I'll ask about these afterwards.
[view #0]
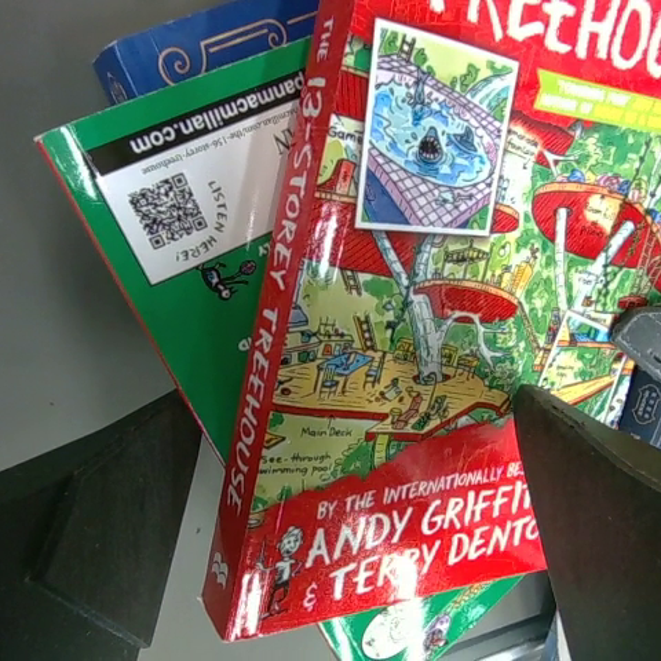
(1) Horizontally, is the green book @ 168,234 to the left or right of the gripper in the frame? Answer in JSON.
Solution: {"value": "left"}
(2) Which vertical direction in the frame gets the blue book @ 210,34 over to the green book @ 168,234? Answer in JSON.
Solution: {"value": "down"}
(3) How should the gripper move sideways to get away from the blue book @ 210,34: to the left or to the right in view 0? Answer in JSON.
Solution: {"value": "right"}
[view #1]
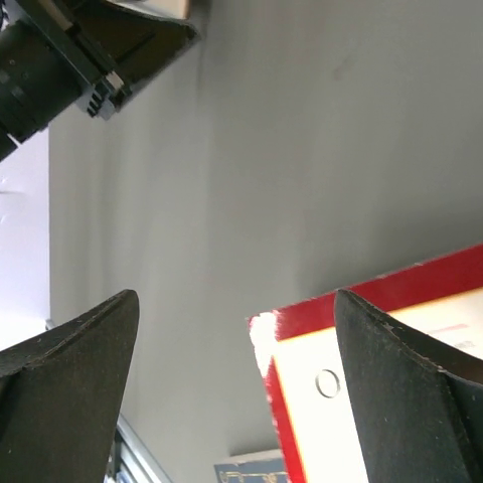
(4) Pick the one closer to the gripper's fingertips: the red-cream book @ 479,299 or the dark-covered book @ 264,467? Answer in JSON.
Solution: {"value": "red-cream book"}
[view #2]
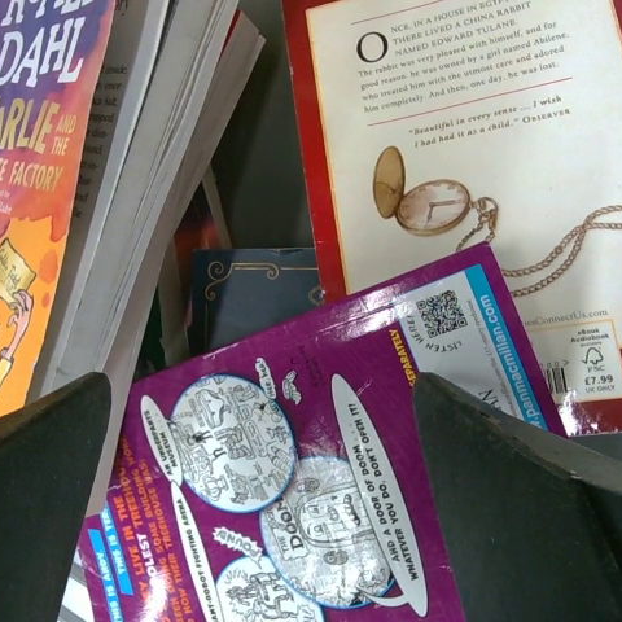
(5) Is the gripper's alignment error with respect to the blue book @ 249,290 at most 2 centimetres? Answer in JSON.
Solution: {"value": false}
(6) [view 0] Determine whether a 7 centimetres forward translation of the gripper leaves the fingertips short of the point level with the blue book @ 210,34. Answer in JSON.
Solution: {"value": false}
